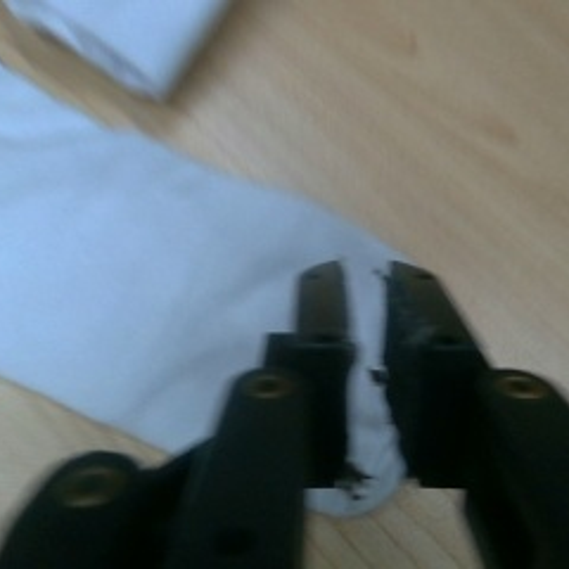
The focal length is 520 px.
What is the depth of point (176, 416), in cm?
14.7
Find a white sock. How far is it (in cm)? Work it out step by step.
Position in the image: (29, 240)
Edges: (49, 394), (148, 140)
Size in the image = sqrt((148 - 49)^2 + (394 - 140)^2) = 273 px
Real size ≈ 8.3 cm
Distance from the camera = focal length * real size / size in the image = 520 * 8.3 / 273 = 15.8 cm
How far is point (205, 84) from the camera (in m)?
0.175
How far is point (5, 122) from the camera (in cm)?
16.0
